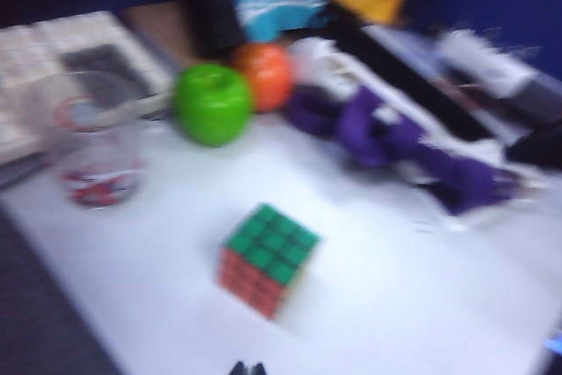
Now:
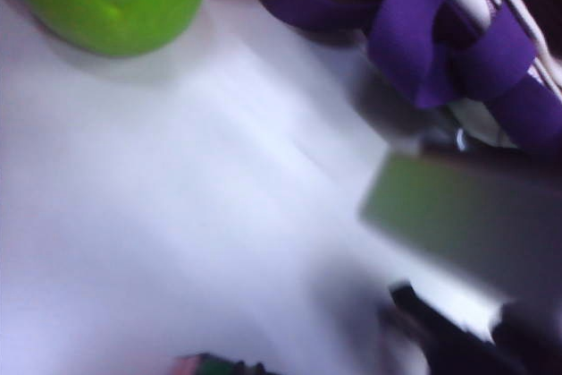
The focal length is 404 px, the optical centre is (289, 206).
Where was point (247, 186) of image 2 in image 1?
[273, 200]
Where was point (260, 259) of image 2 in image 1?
hidden
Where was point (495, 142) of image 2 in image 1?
[422, 188]
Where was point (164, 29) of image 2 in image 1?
[239, 133]
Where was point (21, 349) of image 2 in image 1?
[174, 246]
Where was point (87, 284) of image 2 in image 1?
[200, 228]
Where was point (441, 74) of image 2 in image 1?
[376, 149]
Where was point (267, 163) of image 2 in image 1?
[284, 191]
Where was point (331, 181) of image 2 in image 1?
[318, 201]
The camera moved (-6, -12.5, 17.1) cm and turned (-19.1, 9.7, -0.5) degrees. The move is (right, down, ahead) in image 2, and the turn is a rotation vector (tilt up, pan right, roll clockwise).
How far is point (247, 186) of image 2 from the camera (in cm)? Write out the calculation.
Same point in image 1: (273, 200)
Lens distortion: small
With the camera's turn undone = (273, 200) rotated by (19.1, -9.7, 0.5) degrees = (200, 57)
Shift in y = 57 - 186 = -129 px
Pixels from centre = 57 - 206 = -149 px
Depth = (focal length * move down - pixels from centre * move ahead) / shift = (404 * (-12.5) - (-149) * 17.1) / (-129) = (-5050 - (-2547.9)) / (-129) = -2502.1 / (-129) = 19.4 cm
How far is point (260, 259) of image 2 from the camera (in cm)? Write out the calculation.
Same point in image 1: hidden, so can't triangulate
Depth by eye ≈ 18.2 cm
